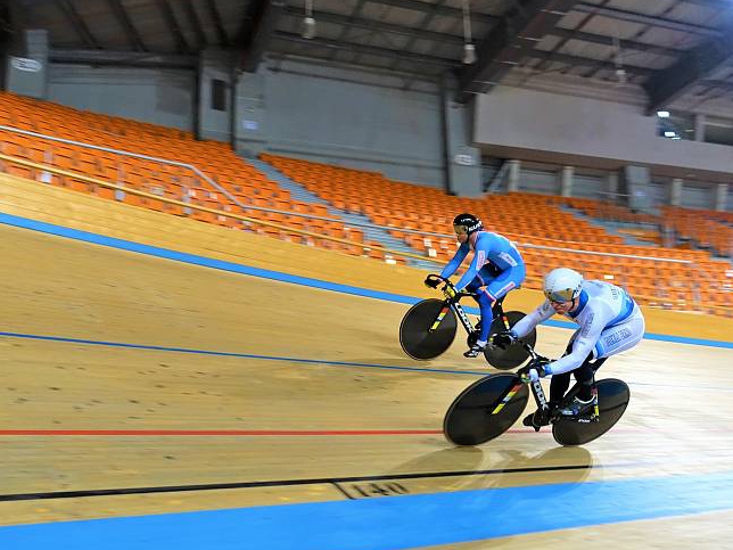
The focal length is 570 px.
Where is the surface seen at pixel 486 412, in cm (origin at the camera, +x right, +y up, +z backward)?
(58, -67, -276)

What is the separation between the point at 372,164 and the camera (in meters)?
13.2

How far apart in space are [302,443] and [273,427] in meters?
0.18

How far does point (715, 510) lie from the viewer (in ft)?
8.55

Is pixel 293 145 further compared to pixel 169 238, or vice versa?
pixel 293 145

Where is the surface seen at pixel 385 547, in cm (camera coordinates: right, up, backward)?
(6, -87, -180)

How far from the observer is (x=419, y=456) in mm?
2623

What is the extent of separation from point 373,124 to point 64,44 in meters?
6.58

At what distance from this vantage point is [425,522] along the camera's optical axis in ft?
6.59

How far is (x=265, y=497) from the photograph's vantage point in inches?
77.6

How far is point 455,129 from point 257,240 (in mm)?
8618

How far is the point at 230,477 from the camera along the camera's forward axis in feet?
6.77

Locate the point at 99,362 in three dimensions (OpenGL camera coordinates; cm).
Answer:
(-136, -45, -283)

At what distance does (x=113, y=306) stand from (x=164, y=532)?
2353 mm

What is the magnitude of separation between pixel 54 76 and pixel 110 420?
11.0m

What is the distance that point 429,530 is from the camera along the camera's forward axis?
1.96 m

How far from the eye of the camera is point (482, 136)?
532 inches

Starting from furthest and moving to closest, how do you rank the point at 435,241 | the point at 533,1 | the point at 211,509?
the point at 533,1, the point at 435,241, the point at 211,509

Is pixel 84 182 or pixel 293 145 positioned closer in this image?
pixel 84 182

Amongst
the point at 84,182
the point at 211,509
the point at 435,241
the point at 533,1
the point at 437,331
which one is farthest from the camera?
the point at 533,1

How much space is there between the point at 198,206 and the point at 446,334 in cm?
345

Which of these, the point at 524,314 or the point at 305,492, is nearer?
the point at 305,492

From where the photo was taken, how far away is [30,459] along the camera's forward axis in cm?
189
